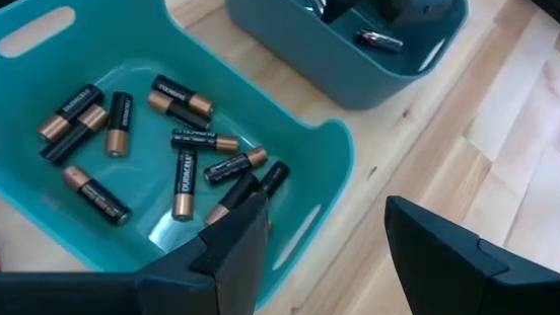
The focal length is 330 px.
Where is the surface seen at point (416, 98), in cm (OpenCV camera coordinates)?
(14.2, -6.1, 33.4)

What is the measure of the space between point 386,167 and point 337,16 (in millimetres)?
141

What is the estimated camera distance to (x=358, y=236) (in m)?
0.266

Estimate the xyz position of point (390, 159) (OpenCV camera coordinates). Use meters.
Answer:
(0.102, 0.002, 0.300)

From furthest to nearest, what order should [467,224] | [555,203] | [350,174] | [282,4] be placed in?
[555,203]
[467,224]
[282,4]
[350,174]

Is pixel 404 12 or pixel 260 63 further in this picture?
pixel 260 63

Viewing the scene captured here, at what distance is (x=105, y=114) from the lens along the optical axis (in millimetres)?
243

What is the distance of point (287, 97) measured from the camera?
0.980 ft

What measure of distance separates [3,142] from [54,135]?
0.026 m

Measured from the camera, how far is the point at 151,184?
243 mm

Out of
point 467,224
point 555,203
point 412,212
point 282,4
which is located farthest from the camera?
point 555,203

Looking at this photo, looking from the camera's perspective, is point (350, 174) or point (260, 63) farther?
point (260, 63)

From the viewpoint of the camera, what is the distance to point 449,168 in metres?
0.311

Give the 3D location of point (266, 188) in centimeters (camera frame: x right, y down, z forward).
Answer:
(-1.0, 2.3, 24.7)

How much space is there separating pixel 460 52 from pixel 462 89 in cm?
5.5

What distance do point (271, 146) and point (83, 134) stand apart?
0.439 feet

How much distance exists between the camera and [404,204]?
9.4 cm

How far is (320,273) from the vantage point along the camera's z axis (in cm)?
24.9

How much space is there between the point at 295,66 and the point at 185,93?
101 mm

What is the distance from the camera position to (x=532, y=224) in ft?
1.013

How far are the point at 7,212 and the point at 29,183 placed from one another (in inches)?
1.09

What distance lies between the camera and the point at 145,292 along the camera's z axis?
3.8 cm

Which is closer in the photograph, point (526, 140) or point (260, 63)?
point (260, 63)
